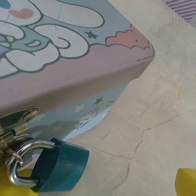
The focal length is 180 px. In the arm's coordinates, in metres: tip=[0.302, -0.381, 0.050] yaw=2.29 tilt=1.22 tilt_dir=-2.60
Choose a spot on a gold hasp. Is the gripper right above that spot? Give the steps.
Gold hasp: at (5, 126)
Spot straight below the gripper: (87, 194)
Error right in the image ≈ -0.049 m
Error up in the image ≈ -0.001 m
Image right, in the arm's axes = (cos(yaw), sin(yaw)) = (cos(2.29), sin(2.29)) = (-0.659, 0.752)
Image up, in the arm's axes = (-sin(yaw), cos(yaw)) = (-0.752, -0.659)
Move = error right × image right + error up × image up = -0.049 × (-0.659, 0.752) + (-0.001) × (-0.752, -0.659) = (0.033, -0.036) m
New position = tip + move = (0.302, -0.381) + (0.033, -0.036) = (0.335, -0.417) m
Distance to move = √(0.033² + (-0.036)²) = 0.049 m
Lined up (within 0.02 m)? 0.049 ≥ 0.02, so no
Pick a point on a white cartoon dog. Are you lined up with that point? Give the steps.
White cartoon dog: at (30, 36)
Spot straight below the gripper: (87, 194)
Error right in the image ≈ -0.051 m
Error up in the image ≈ 0.029 m
Image right, in the arm's axes = (cos(yaw), sin(yaw)) = (cos(2.29), sin(2.29)) = (-0.659, 0.752)
Image up, in the arm's axes = (-sin(yaw), cos(yaw)) = (-0.752, -0.659)
Move = error right × image right + error up × image up = -0.051 × (-0.659, 0.752) + 0.029 × (-0.752, -0.659) = (0.012, -0.057) m
New position = tip + move = (0.302, -0.381) + (0.012, -0.057) = (0.314, -0.438) m
Distance to move = √(0.012² + (-0.057)²) = 0.058 m
Lined up (within 0.02 m)? 0.058 ≥ 0.02, so no
